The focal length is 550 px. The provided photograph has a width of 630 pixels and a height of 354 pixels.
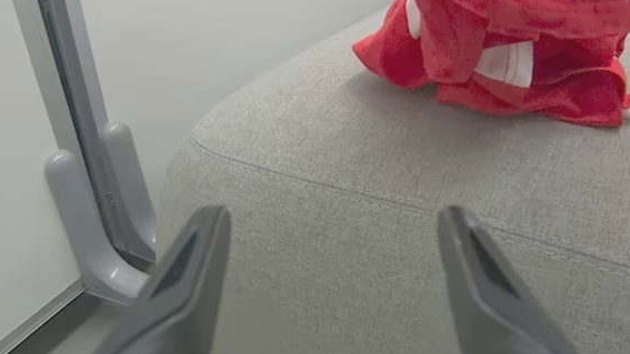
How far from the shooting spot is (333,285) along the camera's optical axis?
1.111 feet

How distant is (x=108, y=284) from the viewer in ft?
2.23

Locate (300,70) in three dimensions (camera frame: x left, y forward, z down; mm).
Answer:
(11, 471, -92)

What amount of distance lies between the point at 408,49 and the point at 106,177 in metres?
0.46

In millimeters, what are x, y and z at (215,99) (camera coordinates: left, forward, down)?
(149, 834, -118)

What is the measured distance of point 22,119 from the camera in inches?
22.25

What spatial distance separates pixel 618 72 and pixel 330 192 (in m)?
0.19

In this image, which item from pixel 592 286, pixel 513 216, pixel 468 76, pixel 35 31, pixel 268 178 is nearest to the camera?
pixel 592 286

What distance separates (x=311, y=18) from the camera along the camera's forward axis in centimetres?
101.8

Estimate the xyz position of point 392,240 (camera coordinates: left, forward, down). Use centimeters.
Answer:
(-4.6, 31.6, 3.7)

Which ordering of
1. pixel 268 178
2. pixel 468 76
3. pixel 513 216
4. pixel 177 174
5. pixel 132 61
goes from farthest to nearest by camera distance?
1. pixel 132 61
2. pixel 177 174
3. pixel 268 178
4. pixel 468 76
5. pixel 513 216

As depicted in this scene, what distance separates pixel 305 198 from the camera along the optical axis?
35.0 cm

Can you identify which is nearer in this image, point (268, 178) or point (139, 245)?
point (268, 178)

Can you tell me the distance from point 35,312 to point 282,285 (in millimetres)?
402

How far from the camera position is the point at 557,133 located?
32.4 cm

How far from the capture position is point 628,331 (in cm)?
25.5

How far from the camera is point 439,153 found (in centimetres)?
33.3

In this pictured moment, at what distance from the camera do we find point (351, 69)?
0.44 meters

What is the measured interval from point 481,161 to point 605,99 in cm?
8.7

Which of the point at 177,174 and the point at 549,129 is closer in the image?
the point at 549,129

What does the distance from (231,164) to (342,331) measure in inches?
5.44

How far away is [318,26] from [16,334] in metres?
0.72
